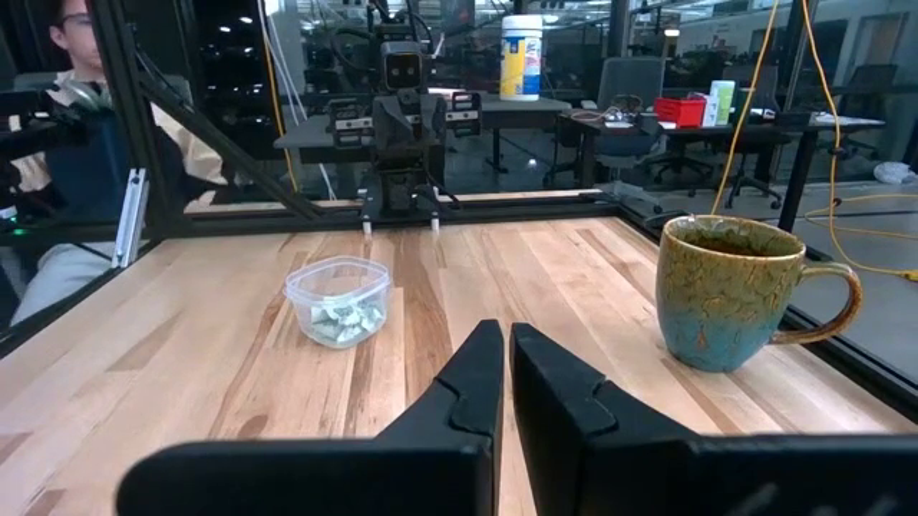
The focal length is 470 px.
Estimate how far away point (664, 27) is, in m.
3.429
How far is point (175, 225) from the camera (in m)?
0.698
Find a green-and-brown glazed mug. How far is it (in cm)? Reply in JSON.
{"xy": [732, 273], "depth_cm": 33.9}
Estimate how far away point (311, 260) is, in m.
0.618
